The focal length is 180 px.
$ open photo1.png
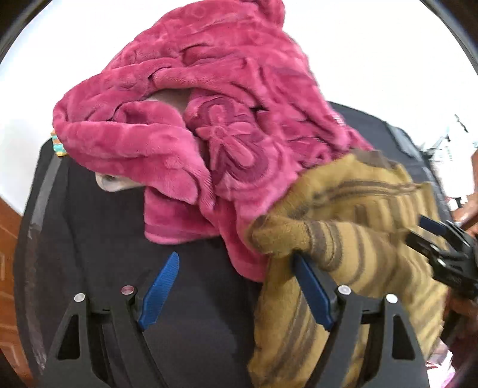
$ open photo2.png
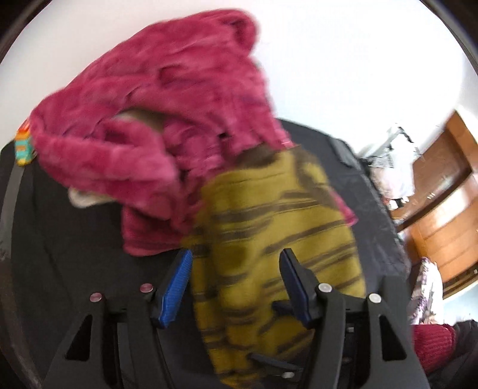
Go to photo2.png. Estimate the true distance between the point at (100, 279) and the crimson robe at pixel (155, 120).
About 20.2 centimeters
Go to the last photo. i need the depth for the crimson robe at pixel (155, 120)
About 18.2 centimeters
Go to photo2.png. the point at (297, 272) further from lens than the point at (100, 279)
No
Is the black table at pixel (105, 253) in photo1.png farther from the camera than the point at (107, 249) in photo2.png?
Yes
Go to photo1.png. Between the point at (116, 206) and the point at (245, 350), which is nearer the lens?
The point at (245, 350)
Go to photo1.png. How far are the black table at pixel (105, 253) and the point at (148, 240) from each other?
About 7.9 centimeters
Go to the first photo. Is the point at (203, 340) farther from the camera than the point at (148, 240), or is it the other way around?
The point at (148, 240)
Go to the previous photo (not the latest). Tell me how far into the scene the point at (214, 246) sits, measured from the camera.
About 22.6 centimeters
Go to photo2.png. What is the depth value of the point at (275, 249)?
About 19.4 centimeters
